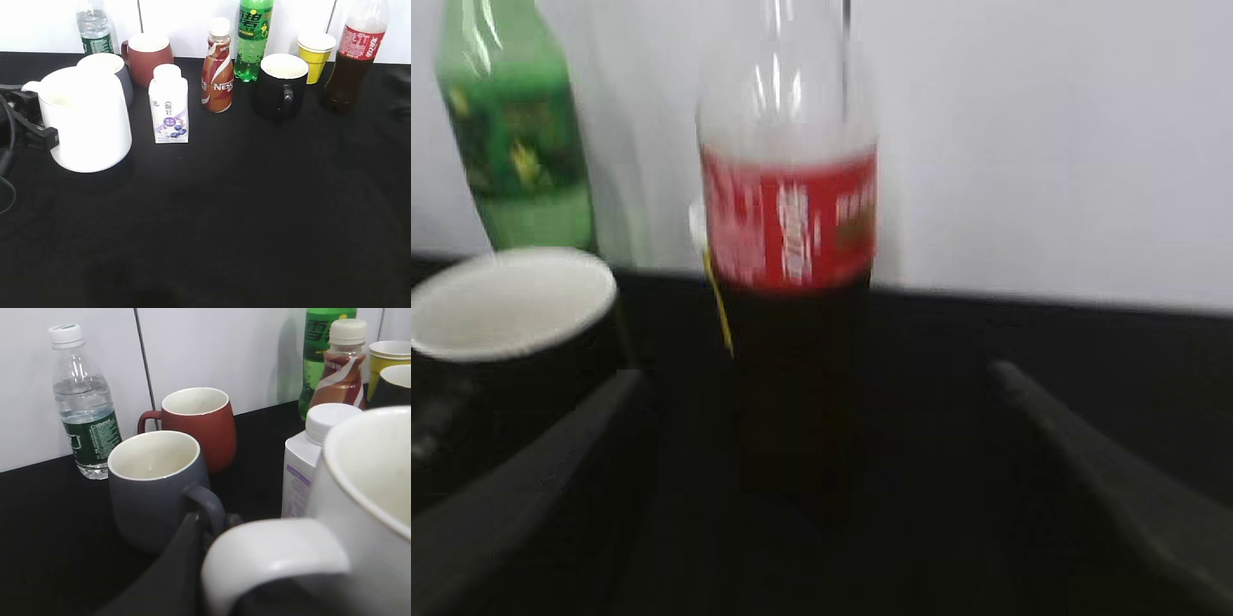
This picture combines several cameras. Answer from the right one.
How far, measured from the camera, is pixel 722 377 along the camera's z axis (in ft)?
1.376

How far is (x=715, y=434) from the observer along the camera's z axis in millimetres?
373

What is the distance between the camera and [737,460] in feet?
1.168

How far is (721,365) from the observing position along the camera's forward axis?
1.412 feet

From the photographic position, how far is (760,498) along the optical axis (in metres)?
0.331

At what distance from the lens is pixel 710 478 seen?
13.61 inches

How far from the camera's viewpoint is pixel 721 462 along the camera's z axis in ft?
1.167

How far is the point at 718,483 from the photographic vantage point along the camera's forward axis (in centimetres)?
34.2
